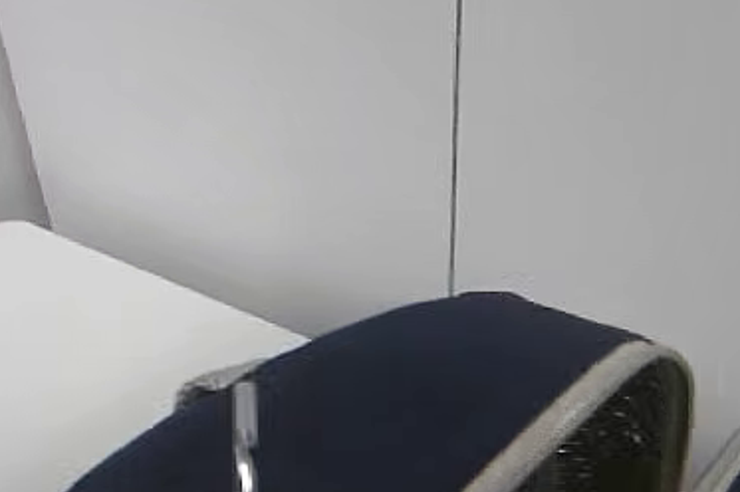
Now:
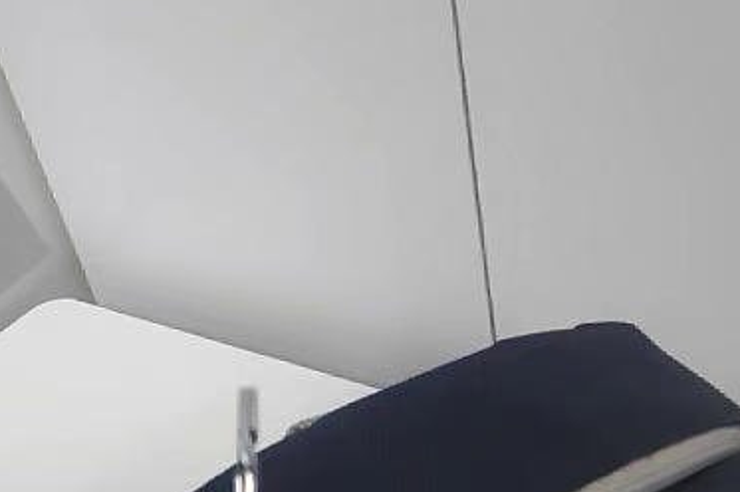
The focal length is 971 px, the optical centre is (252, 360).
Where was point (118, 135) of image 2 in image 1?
[95, 57]
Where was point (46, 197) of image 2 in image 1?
[12, 114]
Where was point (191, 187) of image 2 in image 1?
[164, 120]
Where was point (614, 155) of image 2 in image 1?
[594, 133]
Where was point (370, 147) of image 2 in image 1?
[352, 98]
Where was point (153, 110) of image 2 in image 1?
[136, 34]
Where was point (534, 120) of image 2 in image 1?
[521, 88]
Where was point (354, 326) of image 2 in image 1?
[311, 282]
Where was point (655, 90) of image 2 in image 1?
[645, 71]
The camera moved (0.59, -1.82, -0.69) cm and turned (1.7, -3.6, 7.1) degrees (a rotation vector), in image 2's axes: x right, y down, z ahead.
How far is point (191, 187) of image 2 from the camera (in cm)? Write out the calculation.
In image 1: (164, 120)
Lens distortion: small
Without the rotation = (164, 120) rotated by (-1.7, 3.6, -7.1) degrees = (199, 160)
Disparity in y = 160 - 187 = -27 px
Pixels from centre = 160 - 360 = -200 px
Depth = (focal length * move down - pixels from centre * move ahead) / disparity = (971 * (-1.82) - (-200) * (-0.69)) / (-27) = (-1767.22 - 138) / (-27) = -1905.22 / (-27) = 70.6 cm
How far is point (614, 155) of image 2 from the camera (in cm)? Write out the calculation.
In image 1: (594, 133)
Lens distortion: small
Without the rotation = (594, 133) rotated by (-1.7, 3.6, -7.1) degrees = (632, 113)
Disparity in y = 113 - 155 = -42 px
Pixels from centre = 113 - 360 = -247 px
Depth = (focal length * move down - pixels from centre * move ahead) / disparity = (971 * (-1.82) - (-247) * (-0.69)) / (-42) = (-1767.22 - 170.43) / (-42) = -1937.65 / (-42) = 46.1 cm
